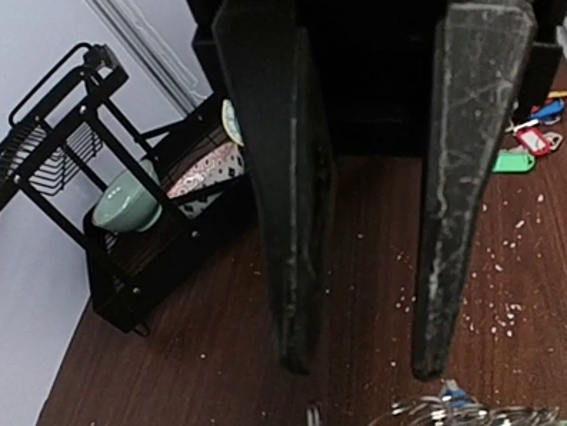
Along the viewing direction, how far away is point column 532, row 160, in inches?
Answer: ~16.1 inches
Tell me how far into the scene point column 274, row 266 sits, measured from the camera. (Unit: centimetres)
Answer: ~9.2 centimetres
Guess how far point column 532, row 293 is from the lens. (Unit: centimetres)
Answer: ~33.3 centimetres
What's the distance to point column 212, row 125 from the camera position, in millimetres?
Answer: ~771 millimetres
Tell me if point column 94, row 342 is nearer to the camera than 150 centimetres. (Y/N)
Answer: Y
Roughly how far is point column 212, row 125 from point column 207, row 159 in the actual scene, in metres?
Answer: ~0.171 metres
